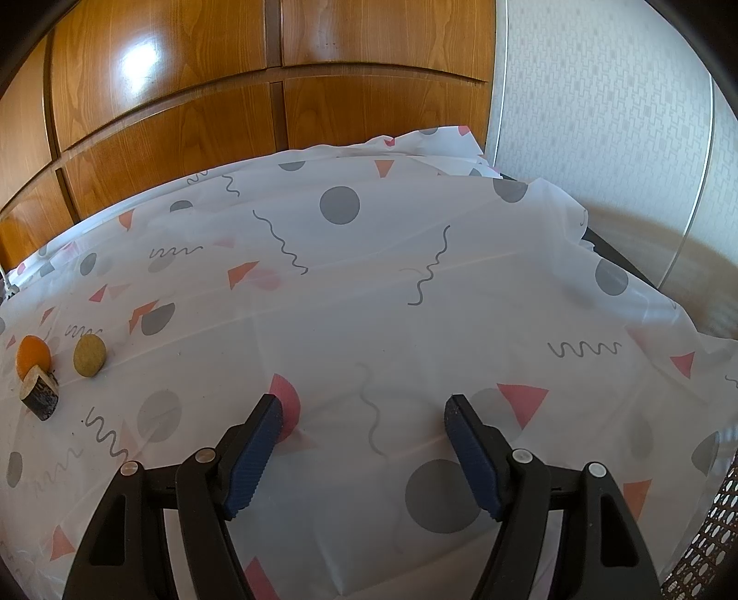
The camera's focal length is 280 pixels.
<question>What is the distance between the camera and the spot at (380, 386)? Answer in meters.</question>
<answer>about 0.125 m</answer>
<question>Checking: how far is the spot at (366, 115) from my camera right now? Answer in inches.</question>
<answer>about 13.7 in</answer>
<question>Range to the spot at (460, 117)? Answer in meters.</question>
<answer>about 0.387 m</answer>
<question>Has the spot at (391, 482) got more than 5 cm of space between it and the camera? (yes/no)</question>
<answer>yes</answer>
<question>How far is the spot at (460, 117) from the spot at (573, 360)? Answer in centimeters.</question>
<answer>about 46.7 cm</answer>
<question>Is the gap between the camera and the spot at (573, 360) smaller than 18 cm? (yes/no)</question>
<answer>yes</answer>
